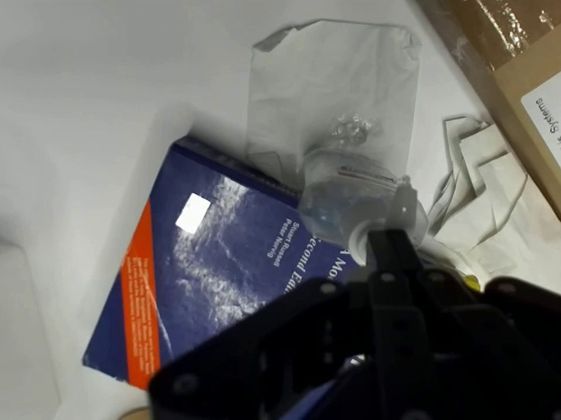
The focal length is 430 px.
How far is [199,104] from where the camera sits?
1.039 feet

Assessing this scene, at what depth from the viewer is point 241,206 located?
0.291 m

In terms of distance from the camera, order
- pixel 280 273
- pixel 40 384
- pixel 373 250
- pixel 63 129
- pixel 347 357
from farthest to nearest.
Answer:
1. pixel 40 384
2. pixel 63 129
3. pixel 280 273
4. pixel 373 250
5. pixel 347 357

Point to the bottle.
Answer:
(333, 186)

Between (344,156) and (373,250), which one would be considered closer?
(373,250)

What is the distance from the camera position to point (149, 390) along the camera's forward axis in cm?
8.3

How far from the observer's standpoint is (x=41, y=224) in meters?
0.345

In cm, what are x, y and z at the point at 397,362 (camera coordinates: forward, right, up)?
(8.3, 2.3, -3.0)

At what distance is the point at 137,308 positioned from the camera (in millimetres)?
312

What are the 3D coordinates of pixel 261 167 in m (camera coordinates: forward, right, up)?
(0.328, -0.014, 0.032)

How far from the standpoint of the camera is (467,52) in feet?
0.907

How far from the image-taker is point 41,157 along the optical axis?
1.085 ft

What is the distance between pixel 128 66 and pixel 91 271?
0.535 ft

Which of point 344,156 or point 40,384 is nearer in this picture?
point 344,156

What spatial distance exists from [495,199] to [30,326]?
368 millimetres

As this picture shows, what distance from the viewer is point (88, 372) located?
14.96 inches

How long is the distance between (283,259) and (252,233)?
0.096 ft

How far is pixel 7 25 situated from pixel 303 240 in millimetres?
251
